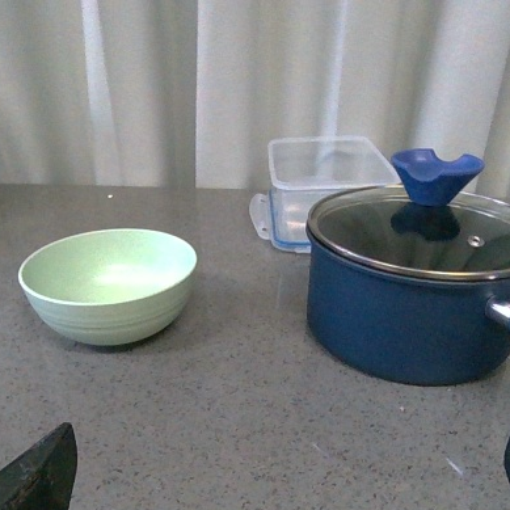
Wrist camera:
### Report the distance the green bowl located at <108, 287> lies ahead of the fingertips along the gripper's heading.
~33.4 centimetres.

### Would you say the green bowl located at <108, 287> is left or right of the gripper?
Left.

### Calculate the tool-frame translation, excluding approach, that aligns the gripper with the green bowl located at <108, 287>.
Left: 12.2 centimetres and down: 13.4 centimetres.

